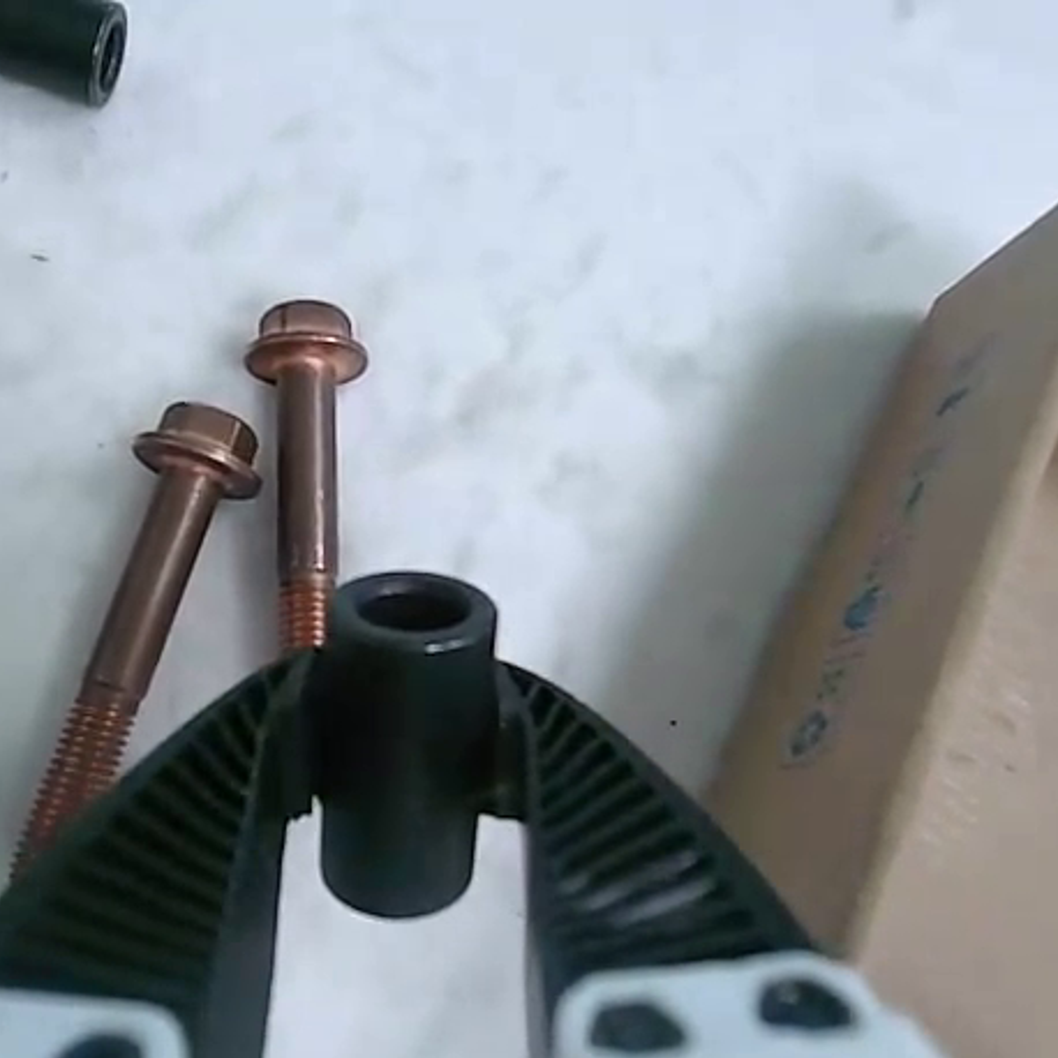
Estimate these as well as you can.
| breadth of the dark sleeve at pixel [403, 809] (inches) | 0.9 |
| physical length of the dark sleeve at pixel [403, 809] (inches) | 1.7 |
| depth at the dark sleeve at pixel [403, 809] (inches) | 4.9 |
